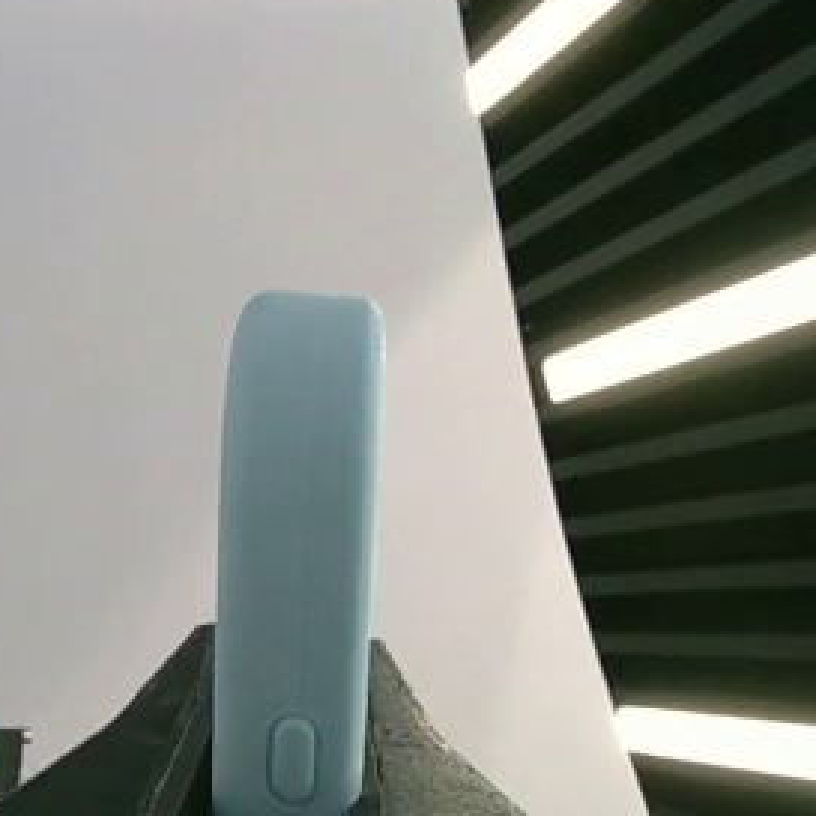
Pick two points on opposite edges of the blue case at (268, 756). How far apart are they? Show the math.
Physical size ≈ 1.1 cm
Opposite edges: (212, 754), (364, 761)
Size in pixels = √((364 - 212)² + (761 - 754)²) = 152 px
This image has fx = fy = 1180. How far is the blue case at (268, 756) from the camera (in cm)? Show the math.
Distance = focal length × physical size / size in pixels = 1180 × 1.1 / 152 = 8.5 cm
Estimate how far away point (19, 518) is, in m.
0.81
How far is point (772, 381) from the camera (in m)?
2.36
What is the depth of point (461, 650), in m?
0.93
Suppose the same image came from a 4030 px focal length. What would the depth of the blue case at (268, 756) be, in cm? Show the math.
Distance = focal length × physical size / size in pixels = 4030 × 1.1 / 152 = 29.2 cm
